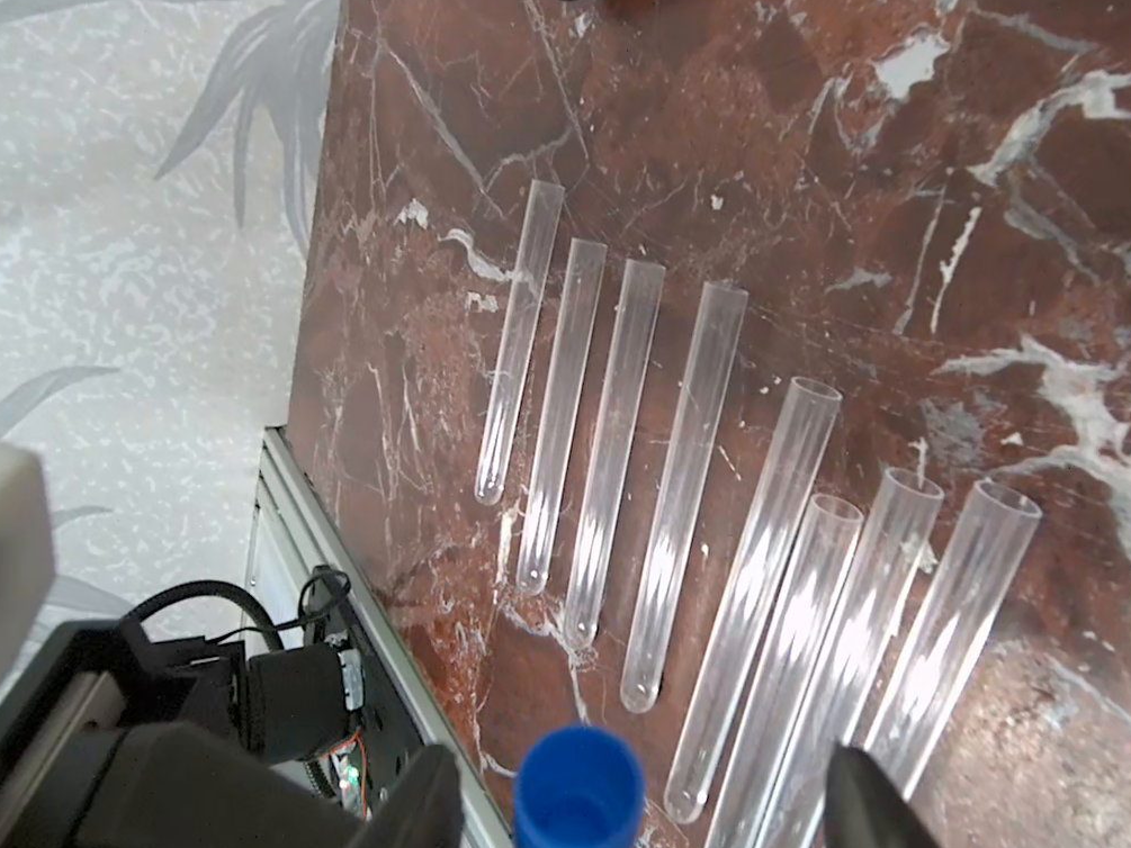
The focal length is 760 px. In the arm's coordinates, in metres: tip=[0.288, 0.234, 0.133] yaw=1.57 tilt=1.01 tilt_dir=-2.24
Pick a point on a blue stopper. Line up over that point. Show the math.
Blue stopper: at (580, 804)
Where the gripper would land: (639, 776)
Gap right in the image ~ -0.001 m
Gap up in the image ~ -0.002 m
Image right, in the arm's axes = (cos(yaw), sin(yaw)) = (cos(1.57), sin(1.57)) = (0.001, 1.000)
Image up, in the arm's axes = (-sin(yaw), cos(yaw)) = (-1.000, 0.001)
Move = gap right * image right + gap up * image up = -0.001 * (0.001, 1.000) + (-0.002) * (-1.000, 0.001) = (0.002, -0.001) m
Goal = tip + move = (0.288, 0.234) + (0.002, -0.001) = (0.290, 0.233) m
Distance to move = sqrt(0.002**2 + (-0.001)**2) = 0.002 m
Already lined up (within 0.02 m)? 0.002 < 0.02, so yes
